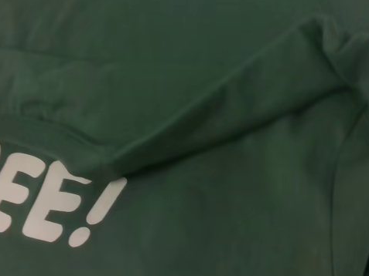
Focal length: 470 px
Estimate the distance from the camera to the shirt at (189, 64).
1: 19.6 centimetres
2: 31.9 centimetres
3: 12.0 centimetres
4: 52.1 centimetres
2
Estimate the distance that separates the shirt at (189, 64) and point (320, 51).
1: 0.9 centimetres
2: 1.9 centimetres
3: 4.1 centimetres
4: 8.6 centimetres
4
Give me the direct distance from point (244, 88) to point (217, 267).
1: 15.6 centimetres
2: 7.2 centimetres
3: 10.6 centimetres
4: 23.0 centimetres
3
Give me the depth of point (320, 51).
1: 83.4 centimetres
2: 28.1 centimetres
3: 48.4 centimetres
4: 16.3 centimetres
2
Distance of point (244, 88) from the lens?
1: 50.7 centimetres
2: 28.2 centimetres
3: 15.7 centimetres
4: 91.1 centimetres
2
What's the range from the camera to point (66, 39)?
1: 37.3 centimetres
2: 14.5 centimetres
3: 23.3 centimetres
1
